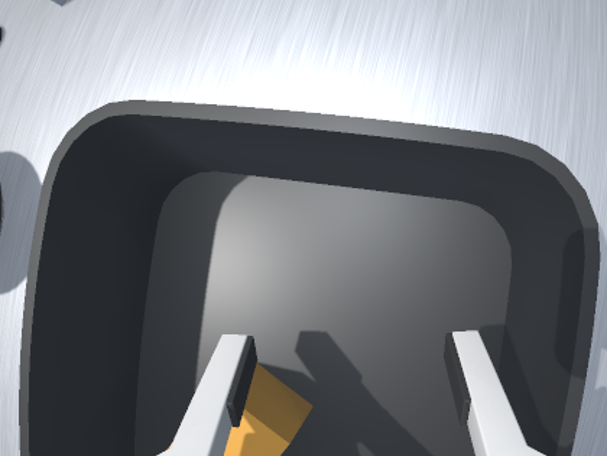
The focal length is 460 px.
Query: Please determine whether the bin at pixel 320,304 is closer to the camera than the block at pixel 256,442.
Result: No
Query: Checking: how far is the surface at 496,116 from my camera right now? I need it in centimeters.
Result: Approx. 18.6 centimetres
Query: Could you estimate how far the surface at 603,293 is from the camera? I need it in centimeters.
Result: Approx. 16.8 centimetres
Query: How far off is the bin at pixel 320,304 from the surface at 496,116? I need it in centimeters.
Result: Approx. 11.1 centimetres
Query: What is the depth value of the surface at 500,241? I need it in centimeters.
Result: Approx. 17.7 centimetres
